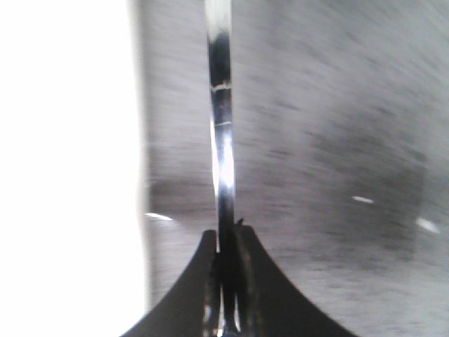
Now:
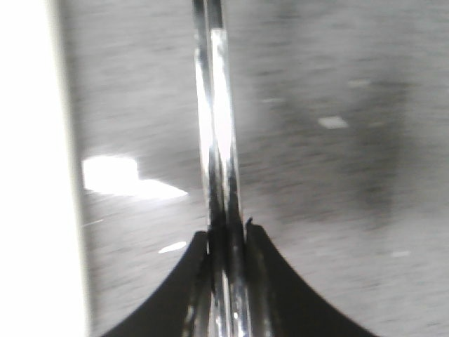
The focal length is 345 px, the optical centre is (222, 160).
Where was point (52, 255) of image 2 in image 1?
out of view
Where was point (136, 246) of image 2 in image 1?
out of view
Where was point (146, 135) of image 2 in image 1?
hidden
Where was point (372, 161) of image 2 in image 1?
out of view
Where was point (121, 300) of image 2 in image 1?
out of view
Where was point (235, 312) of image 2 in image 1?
moved
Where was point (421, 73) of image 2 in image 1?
out of view
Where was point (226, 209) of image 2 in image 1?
moved
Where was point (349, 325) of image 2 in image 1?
on the gripper
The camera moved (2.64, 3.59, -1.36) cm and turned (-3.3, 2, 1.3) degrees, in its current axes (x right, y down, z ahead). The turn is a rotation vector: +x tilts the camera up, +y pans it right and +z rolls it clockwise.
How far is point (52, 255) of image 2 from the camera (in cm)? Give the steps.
Match in image 1: out of view, so can't triangulate
Depth ≈ 18.3 cm
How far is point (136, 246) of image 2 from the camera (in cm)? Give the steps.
Match in image 1: out of view, so can't triangulate
Depth ≈ 18.4 cm
